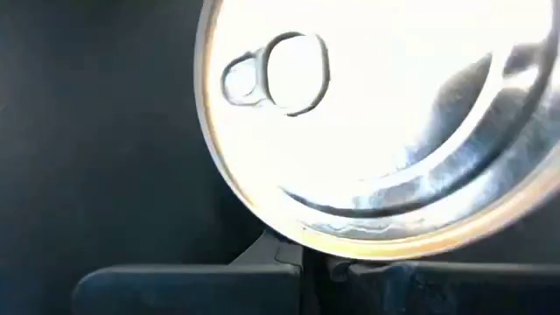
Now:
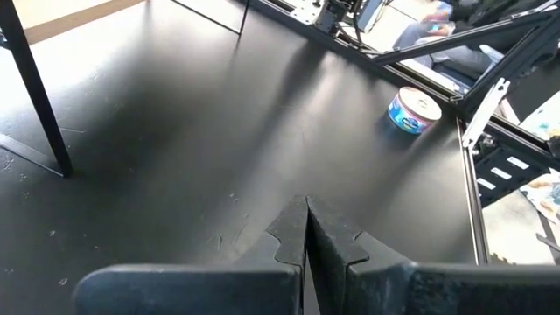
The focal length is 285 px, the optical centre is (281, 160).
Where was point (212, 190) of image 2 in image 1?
out of view
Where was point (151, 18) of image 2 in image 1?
out of view
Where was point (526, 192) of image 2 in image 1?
out of view
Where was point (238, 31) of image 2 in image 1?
out of view
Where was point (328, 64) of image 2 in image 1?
out of view
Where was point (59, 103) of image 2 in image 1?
out of view
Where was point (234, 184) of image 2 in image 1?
out of view
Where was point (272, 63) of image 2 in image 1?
out of view
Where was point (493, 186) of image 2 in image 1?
out of view
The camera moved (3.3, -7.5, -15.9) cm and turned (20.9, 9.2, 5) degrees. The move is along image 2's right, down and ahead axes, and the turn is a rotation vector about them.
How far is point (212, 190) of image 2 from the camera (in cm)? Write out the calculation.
Match in image 1: out of view, so can't triangulate
Estimated depth ≈ 31.0 cm
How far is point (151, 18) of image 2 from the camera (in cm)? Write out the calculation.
Match in image 1: out of view, so can't triangulate
Estimated depth ≈ 47.7 cm
